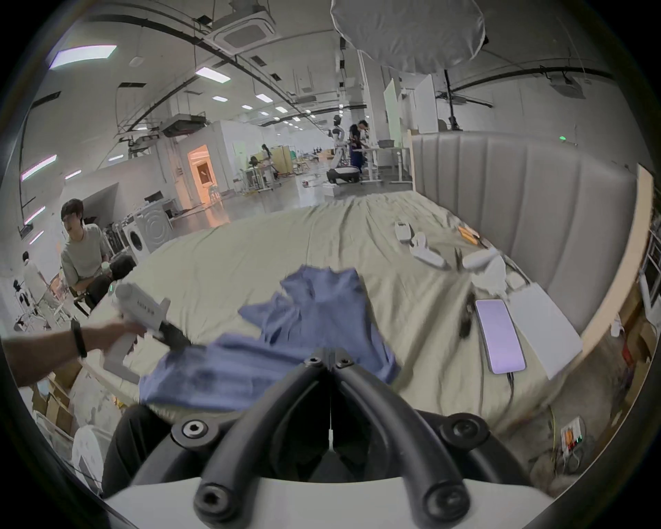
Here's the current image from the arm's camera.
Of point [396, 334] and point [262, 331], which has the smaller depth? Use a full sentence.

In the depth comparison of point [396, 334] and point [262, 331], the closer one is point [396, 334].

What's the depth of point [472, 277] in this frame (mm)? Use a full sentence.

The distance between the lens and point [472, 277] is 390 mm.

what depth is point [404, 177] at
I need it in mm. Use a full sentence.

From the viewpoint of this photo, point [404, 177] is 3672 mm away.

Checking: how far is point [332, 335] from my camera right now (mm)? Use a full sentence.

Relative to the camera, point [332, 335] sits at a depth of 332 mm.

